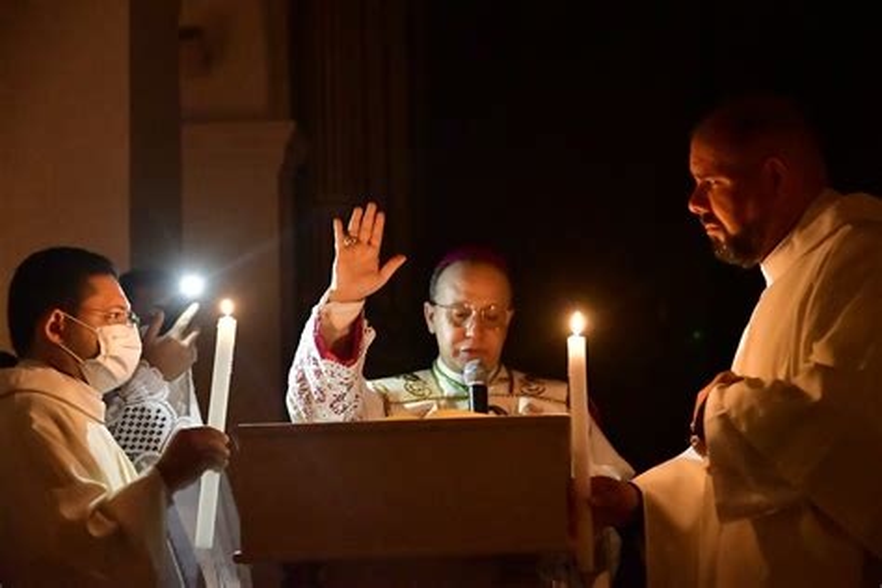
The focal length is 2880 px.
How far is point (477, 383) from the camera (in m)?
7.951
